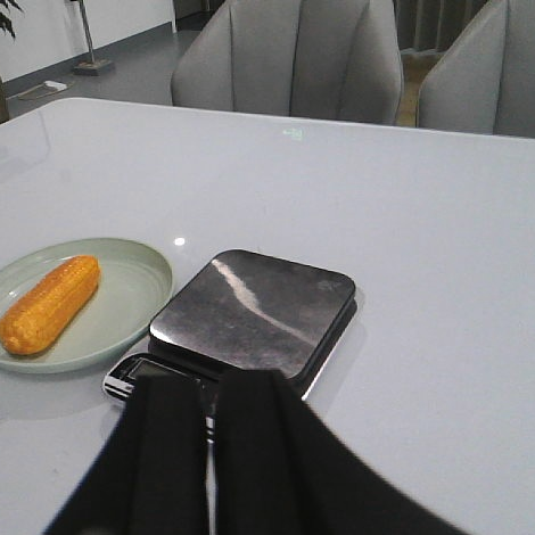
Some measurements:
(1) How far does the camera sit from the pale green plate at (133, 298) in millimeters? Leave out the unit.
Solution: 541
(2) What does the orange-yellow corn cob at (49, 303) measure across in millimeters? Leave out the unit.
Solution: 46
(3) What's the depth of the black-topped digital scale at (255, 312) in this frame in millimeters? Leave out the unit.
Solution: 453
